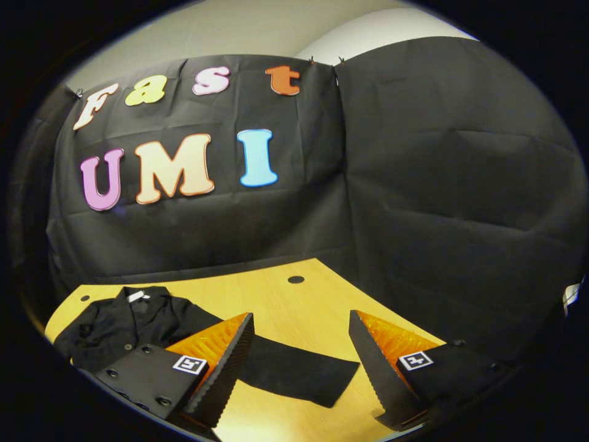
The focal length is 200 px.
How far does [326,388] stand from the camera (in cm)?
19.4

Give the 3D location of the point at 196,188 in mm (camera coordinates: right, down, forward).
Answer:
(-409, -167, 774)

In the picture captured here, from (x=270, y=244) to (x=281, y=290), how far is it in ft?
1.38

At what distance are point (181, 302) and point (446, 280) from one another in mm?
905

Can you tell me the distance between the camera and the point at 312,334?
339 millimetres

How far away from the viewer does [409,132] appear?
660mm

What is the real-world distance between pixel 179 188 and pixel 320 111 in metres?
0.81

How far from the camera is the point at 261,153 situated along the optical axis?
860 mm

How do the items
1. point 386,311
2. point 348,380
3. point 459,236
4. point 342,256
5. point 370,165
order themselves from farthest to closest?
point 342,256
point 370,165
point 459,236
point 386,311
point 348,380

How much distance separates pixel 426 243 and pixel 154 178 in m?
1.16

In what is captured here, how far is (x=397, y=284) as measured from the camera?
80.9cm

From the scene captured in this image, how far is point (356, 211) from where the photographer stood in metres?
1.00

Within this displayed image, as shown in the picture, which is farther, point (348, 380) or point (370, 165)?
point (370, 165)

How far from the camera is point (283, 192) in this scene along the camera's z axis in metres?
0.92

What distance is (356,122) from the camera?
2.942 feet

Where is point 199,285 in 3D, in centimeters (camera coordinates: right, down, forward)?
(-30.6, 22.8, 56.7)

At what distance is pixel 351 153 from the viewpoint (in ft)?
3.17

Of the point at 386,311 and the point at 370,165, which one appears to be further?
the point at 370,165

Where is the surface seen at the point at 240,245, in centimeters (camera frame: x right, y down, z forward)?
(-23.9, 12.1, 87.3)

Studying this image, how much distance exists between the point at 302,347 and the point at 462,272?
64.6 centimetres

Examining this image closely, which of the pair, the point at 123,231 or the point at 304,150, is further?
the point at 304,150

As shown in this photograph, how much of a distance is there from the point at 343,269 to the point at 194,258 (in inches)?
29.93

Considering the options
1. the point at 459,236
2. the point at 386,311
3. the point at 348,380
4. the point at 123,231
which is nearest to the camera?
the point at 348,380
